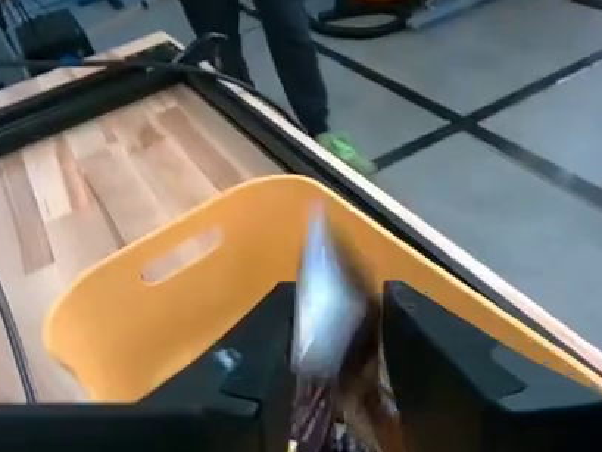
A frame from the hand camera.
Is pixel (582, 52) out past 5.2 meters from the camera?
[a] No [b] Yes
[a]
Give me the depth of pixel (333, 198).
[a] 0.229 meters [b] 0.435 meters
[a]
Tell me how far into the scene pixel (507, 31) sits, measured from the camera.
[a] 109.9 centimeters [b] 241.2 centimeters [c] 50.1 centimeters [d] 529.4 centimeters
[b]
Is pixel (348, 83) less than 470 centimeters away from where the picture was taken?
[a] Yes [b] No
[a]
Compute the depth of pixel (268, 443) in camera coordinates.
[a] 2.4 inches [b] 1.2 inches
[a]
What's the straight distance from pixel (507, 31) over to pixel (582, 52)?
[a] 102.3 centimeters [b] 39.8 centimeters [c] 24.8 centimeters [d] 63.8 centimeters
[b]
